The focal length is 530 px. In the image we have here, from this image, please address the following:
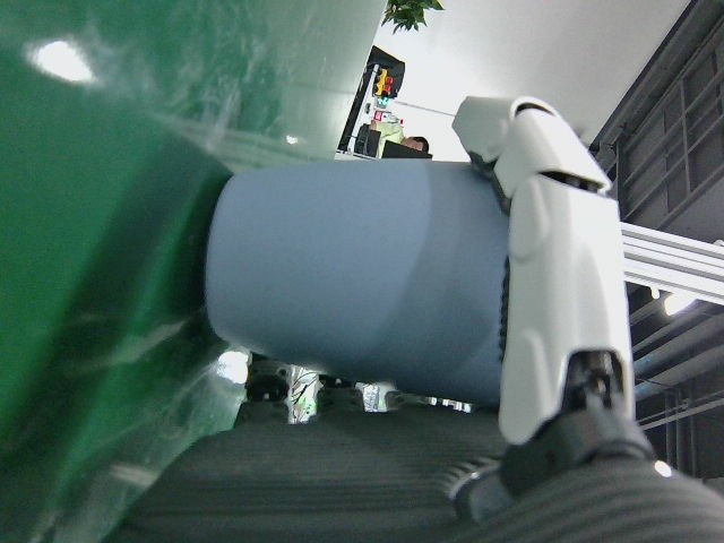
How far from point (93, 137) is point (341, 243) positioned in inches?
2.88

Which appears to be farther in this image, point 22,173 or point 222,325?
point 222,325

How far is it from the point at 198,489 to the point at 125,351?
0.175 ft

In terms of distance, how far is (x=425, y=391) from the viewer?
173mm

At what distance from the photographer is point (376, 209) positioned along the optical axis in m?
0.154

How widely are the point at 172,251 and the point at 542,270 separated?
101 millimetres

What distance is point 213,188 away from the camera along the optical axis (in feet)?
0.542

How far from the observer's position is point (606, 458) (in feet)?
0.251

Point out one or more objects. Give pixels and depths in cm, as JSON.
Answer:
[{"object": "cup", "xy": [351, 301], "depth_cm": 15.3}]

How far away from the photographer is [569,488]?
0.075m

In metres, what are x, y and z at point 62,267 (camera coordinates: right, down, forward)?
(-0.055, -0.001, 0.096)

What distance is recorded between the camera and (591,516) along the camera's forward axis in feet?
0.238

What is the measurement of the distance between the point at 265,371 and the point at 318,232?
94 mm

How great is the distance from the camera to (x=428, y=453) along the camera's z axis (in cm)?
10.4

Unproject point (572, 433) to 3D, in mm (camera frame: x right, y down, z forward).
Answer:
(32, 24, 79)

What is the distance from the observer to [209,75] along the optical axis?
135mm

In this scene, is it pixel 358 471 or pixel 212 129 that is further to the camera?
pixel 212 129

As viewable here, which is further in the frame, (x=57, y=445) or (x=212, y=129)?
(x=212, y=129)
